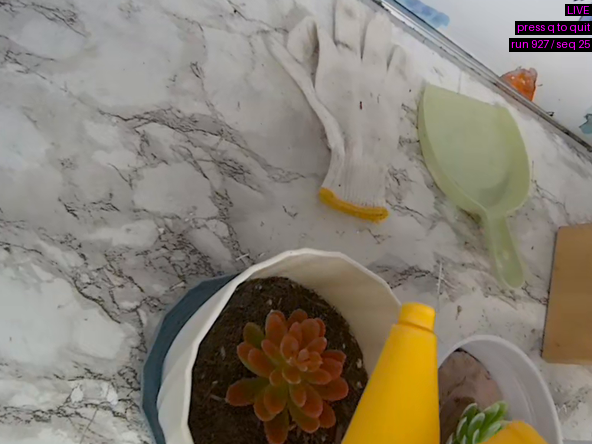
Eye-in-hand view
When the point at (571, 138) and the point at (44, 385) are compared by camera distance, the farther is the point at (571, 138).
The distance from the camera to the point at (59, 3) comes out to 37 centimetres.
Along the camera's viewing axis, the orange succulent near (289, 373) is 27 centimetres out.
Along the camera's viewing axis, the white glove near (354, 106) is 46 centimetres out.
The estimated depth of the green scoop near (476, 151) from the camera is 53 centimetres.
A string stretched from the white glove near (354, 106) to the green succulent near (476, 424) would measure 27 centimetres.
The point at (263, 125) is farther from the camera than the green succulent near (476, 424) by 11 centimetres.
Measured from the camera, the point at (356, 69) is 47 centimetres away.
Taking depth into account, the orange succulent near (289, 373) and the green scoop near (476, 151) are 36 centimetres apart.
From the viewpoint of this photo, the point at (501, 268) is 46 centimetres away.
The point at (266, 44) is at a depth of 45 centimetres.
